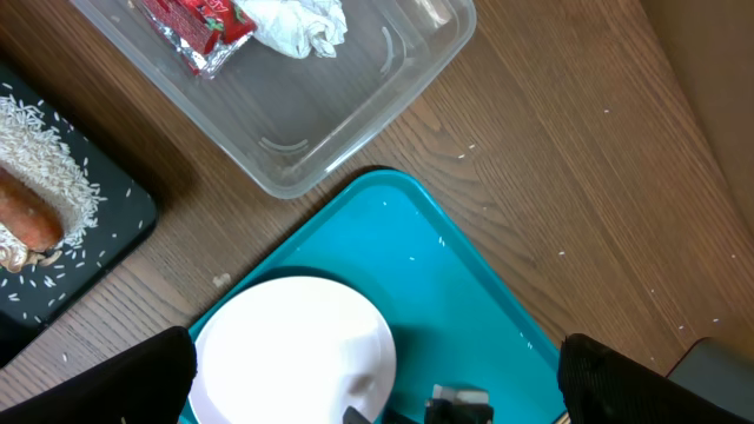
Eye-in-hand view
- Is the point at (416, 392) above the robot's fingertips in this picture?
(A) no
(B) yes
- A
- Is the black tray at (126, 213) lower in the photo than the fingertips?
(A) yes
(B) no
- B
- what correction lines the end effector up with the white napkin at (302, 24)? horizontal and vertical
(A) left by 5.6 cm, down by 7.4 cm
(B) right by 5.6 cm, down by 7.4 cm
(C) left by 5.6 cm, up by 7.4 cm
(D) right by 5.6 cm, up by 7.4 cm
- C
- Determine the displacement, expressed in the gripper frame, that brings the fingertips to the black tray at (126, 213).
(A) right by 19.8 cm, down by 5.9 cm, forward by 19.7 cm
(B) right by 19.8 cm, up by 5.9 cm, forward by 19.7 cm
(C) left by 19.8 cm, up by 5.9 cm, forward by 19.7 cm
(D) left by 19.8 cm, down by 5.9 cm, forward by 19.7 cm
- D
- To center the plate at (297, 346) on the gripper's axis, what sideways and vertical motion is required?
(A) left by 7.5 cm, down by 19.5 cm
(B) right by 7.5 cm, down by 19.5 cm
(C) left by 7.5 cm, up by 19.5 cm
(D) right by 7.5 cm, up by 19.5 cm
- A
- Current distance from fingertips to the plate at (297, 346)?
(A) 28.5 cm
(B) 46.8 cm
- A
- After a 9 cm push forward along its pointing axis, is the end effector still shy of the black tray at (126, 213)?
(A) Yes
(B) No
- A
